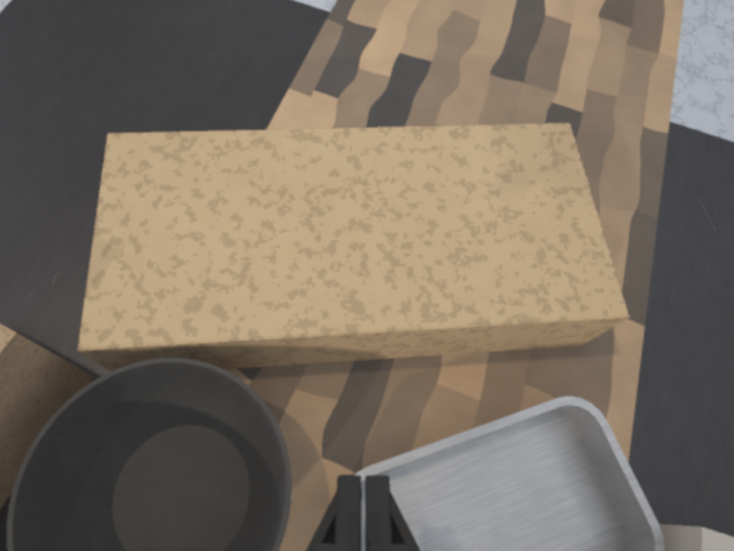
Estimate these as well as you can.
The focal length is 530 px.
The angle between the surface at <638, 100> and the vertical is 90°.
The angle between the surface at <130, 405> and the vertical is 26°.
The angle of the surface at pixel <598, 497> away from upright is 90°.
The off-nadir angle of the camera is 23°.
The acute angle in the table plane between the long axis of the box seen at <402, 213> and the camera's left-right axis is 5°.
